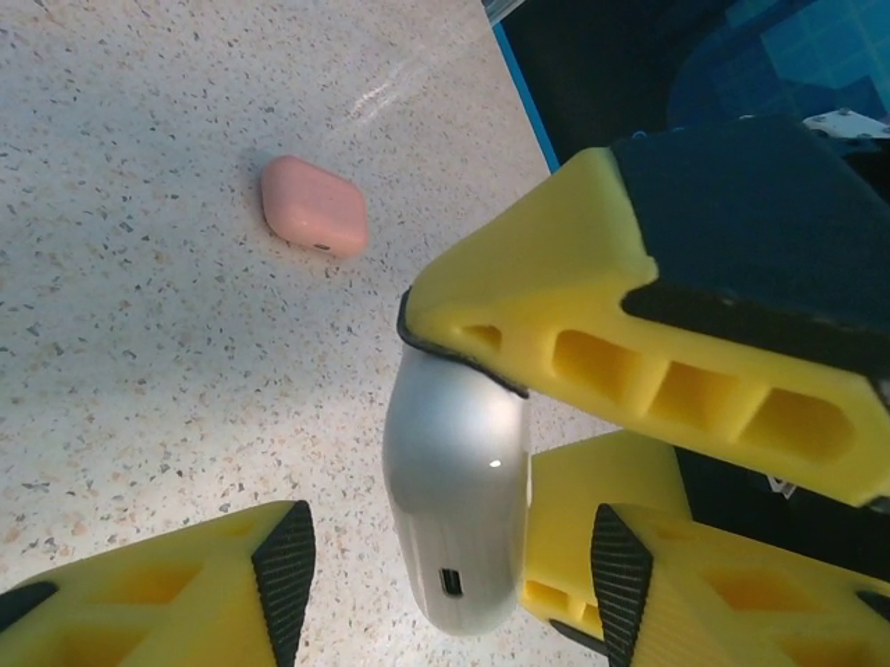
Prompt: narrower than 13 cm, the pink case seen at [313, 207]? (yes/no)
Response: yes

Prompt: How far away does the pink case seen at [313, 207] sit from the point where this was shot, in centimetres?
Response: The depth is 26.2 cm.

